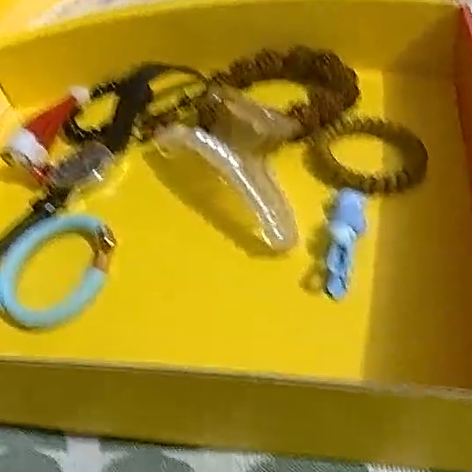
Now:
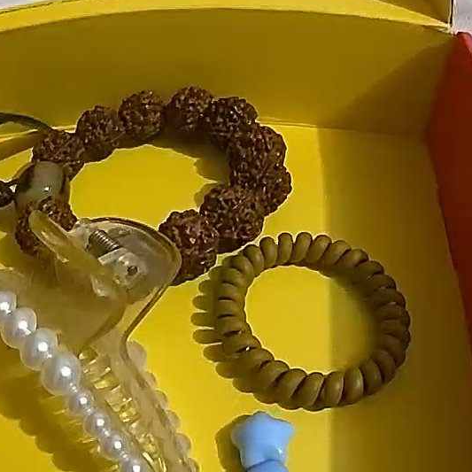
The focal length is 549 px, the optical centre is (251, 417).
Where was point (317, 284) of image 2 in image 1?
[375, 142]
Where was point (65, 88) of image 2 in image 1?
[214, 48]
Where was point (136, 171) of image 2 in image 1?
[268, 94]
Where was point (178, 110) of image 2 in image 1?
[293, 58]
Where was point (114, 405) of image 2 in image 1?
[257, 175]
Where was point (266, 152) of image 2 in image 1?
[346, 78]
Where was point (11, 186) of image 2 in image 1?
[190, 97]
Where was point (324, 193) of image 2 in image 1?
[384, 103]
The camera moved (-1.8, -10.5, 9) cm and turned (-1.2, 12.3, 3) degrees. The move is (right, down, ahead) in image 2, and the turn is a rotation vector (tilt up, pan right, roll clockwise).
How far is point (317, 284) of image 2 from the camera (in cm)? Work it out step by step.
Match in image 1: (375, 142)
Lens distortion: too large to triangulate
Estimated depth ≈ 16.1 cm
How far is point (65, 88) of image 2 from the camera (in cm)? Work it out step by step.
Match in image 1: (214, 48)
Lens distortion: too large to triangulate
Estimated depth ≈ 17.9 cm
